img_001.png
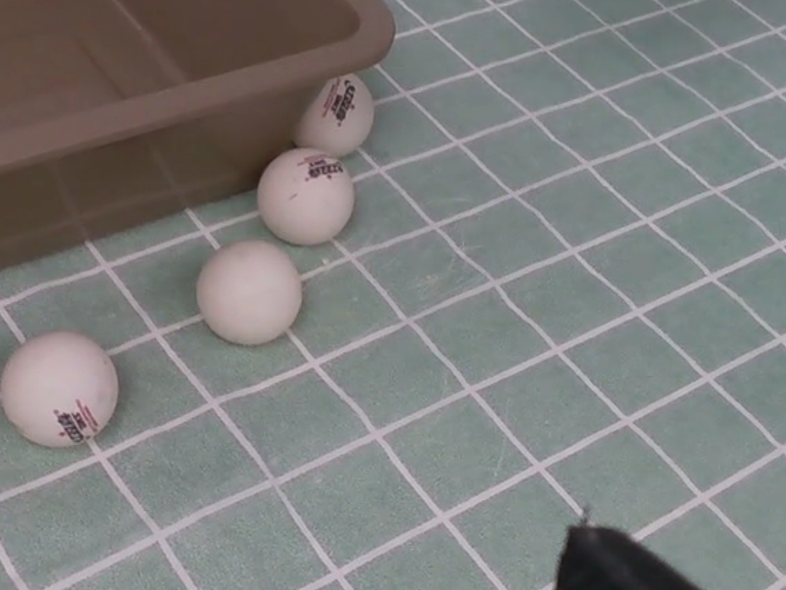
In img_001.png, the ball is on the left.
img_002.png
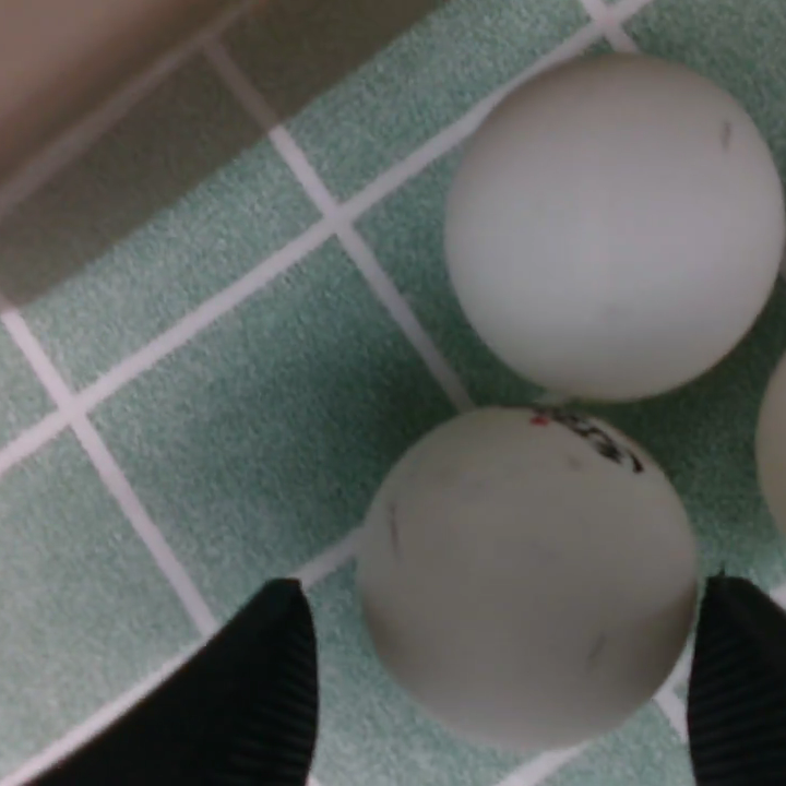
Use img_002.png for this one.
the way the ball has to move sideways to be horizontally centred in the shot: left.
